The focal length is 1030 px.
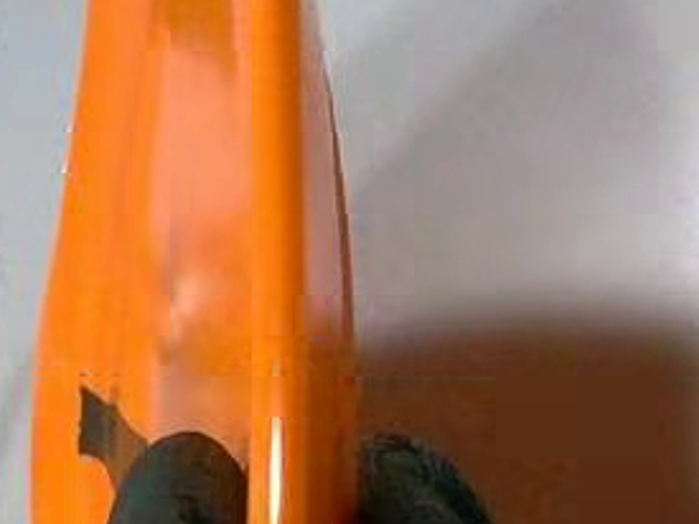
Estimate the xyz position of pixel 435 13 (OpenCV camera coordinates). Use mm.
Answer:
(18, -55, 242)

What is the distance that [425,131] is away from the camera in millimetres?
227

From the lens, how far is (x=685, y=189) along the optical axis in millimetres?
174

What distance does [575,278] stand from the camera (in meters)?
0.18

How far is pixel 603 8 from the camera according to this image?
0.20 m

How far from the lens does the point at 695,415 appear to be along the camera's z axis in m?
0.16

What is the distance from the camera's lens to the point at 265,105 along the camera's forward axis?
0.215 feet

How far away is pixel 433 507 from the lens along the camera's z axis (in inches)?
3.04

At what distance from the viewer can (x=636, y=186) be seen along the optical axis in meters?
0.18

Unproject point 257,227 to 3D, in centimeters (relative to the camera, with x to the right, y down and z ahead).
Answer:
(-0.6, -0.2, 6.5)

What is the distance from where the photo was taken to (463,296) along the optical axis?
20.0cm

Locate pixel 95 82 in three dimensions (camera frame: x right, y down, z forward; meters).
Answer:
(-0.051, -0.036, 0.204)
